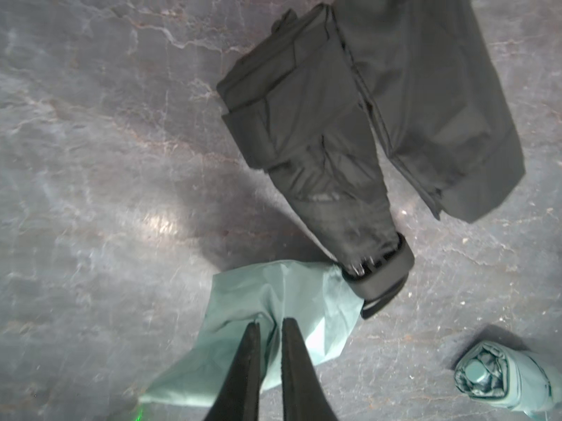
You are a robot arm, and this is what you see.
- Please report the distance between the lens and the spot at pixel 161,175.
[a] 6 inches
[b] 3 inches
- a
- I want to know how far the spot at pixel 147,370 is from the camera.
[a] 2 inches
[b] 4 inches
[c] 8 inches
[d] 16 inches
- c
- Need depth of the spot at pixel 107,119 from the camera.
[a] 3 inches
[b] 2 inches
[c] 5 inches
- c
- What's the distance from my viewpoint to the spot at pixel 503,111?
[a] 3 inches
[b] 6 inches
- b
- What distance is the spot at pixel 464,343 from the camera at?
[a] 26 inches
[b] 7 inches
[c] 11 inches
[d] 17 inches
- c
